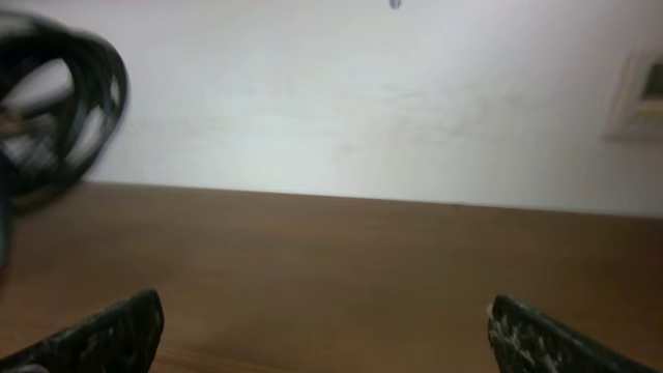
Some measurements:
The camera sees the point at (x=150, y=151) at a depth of 0.69 m.
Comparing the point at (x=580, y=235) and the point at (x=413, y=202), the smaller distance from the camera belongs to the point at (x=580, y=235).
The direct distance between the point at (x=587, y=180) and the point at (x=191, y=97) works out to 0.72 m.
